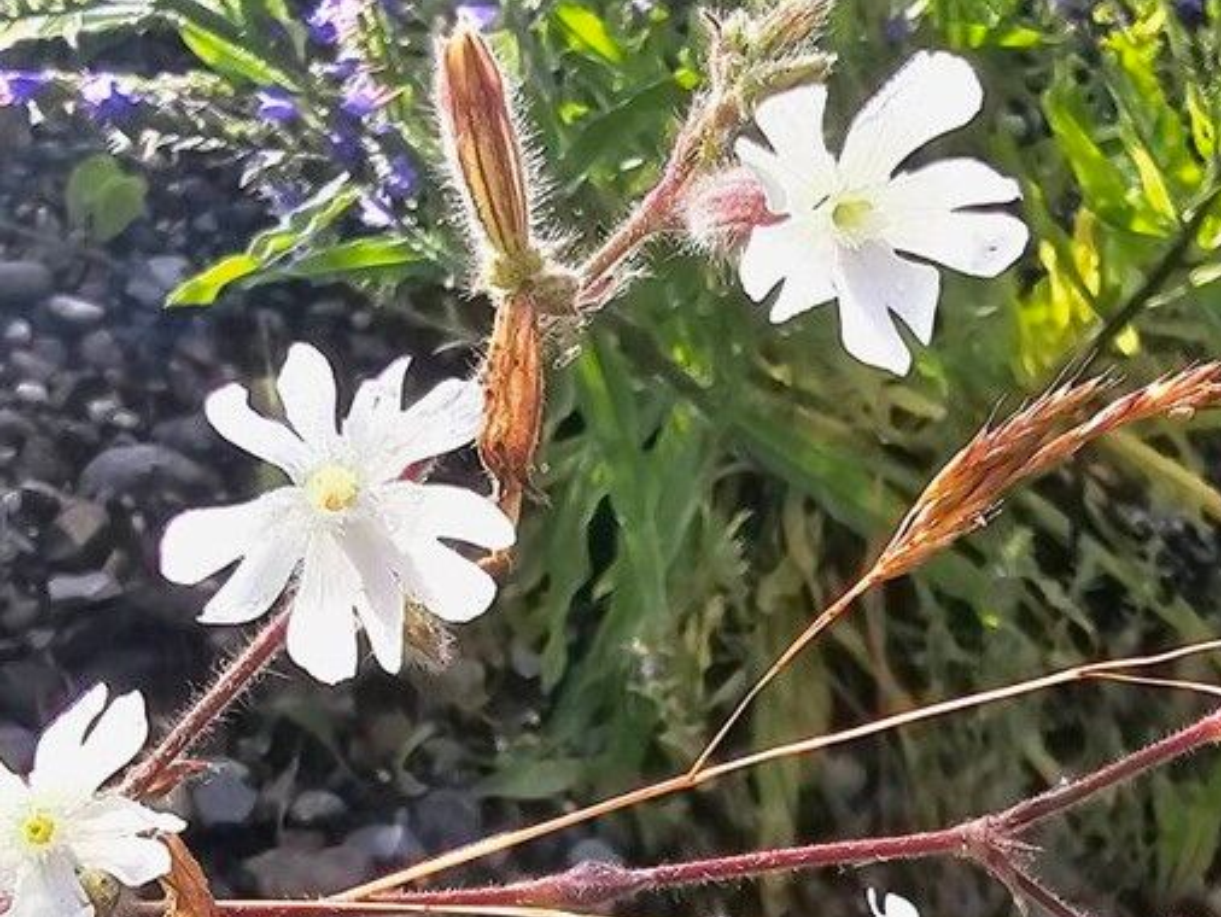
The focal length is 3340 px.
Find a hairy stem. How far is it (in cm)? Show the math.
Location: (208, 705)
Endpoints: (129, 792), (285, 611)
Span in the image = √((285 − 129)² + (792 − 611)²) = 239 px
Real span ≈ 1.9 cm
Depth = focal length × real span / span in the image = 3340 × 1.9 / 239 = 26.6 cm
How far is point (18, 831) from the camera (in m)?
0.257
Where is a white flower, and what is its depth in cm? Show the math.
Location: (343, 517)
Endpoints: (201, 611), (481, 406)
Span in the image = √((481 − 201)² + (611 − 406)²) = 347 px
Real span ≈ 2.6 cm
Depth = focal length × real span / span in the image = 3340 × 2.6 / 347 = 25.0 cm
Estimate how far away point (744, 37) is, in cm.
26.5
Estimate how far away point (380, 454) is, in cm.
25.3
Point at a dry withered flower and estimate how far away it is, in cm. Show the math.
Location: (486, 153)
Endpoints: (457, 25), (515, 281)
Span in the image = √((515 − 457)² + (281 − 25)²) = 262 px
Real span ≈ 2.0 cm
Depth = focal length × real span / span in the image = 3340 × 2.0 / 262 = 25.5 cm
